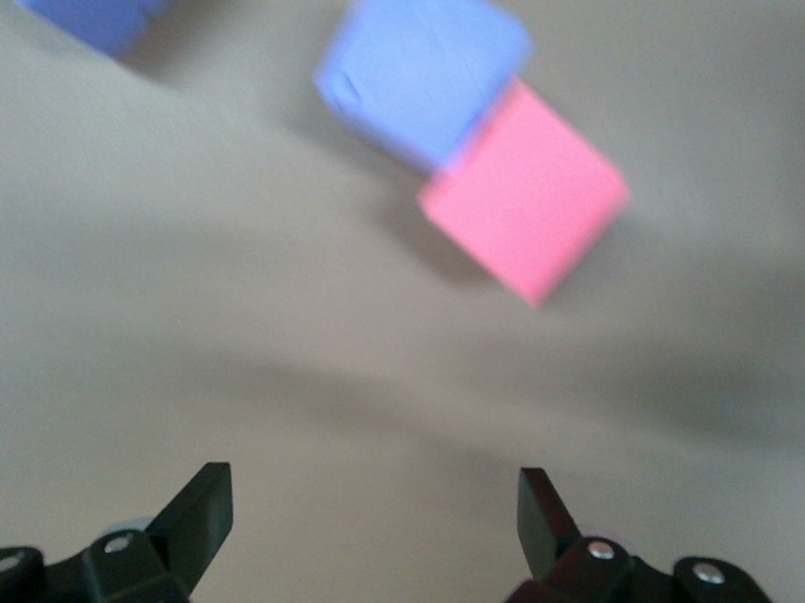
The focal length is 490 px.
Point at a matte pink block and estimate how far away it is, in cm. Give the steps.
Location: (532, 195)
Edges: (473, 255), (579, 135)
Span in the image = sqrt((579 - 473)^2 + (255 - 135)^2) = 160 px
Real span ≈ 6.2 cm
Distance = focal length * real span / span in the image = 490 * 6.2 / 160 = 19.0 cm
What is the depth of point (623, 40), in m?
0.237
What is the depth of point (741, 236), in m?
0.252
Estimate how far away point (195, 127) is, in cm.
24.4
